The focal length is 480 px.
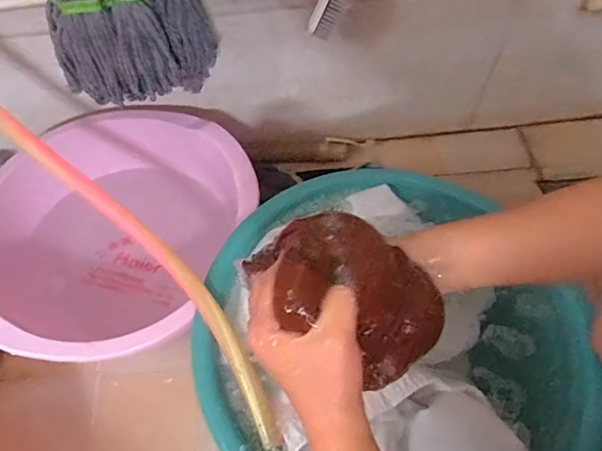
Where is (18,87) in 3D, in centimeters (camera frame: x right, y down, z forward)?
(-43.2, -21.2, 70.1)

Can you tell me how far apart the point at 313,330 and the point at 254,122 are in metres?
0.592

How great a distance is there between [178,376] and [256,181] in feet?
1.020

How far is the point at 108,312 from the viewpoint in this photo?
0.686 meters

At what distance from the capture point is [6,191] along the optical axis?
669 millimetres

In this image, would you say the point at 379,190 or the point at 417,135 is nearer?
the point at 379,190

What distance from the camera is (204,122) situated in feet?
2.302

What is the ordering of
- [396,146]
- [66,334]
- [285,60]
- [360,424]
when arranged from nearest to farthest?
[360,424] → [66,334] → [285,60] → [396,146]

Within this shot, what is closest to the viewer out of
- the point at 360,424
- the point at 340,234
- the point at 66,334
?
the point at 360,424

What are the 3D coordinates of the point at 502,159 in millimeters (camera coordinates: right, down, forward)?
(362, -120, 895)

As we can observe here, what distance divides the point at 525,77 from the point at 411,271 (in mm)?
638

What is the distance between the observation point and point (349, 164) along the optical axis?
0.876 meters

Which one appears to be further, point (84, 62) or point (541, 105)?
point (541, 105)

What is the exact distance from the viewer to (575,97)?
2.945ft

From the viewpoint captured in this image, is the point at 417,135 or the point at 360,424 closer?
the point at 360,424

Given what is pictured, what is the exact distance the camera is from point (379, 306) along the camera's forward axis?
12.60 inches

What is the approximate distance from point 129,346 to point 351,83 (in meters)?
0.536

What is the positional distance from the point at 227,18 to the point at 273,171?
0.274 meters

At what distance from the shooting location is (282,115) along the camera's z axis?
2.734 feet

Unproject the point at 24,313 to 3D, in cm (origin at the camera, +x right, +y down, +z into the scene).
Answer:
(-35.2, 11.2, 58.4)

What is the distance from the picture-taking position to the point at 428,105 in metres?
0.867

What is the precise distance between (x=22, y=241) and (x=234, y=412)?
15.98 inches

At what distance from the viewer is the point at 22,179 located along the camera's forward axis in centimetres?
70.1
